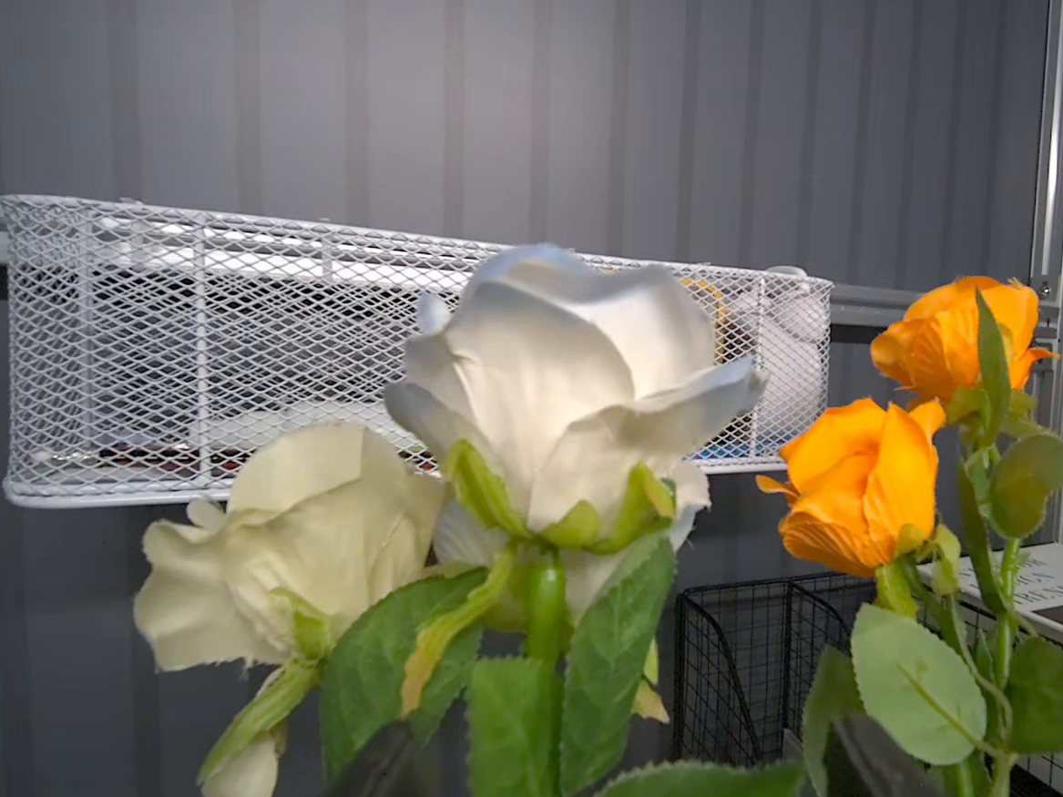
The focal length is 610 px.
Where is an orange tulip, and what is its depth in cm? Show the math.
Pixel: (859, 489)
Endpoints: (840, 570), (855, 402)
Apparent span = sqrt((855 - 840)^2 + (570 - 402)^2) = 169 px
Real span: about 5.9 cm
Distance = focal length * real span / apparent span = 610 * 5.9 / 169 = 21.3 cm
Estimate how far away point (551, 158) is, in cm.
41.1
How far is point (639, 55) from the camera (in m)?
0.43
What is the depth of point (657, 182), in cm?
44.2
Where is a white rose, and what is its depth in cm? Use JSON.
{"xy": [319, 535], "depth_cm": 15.1}
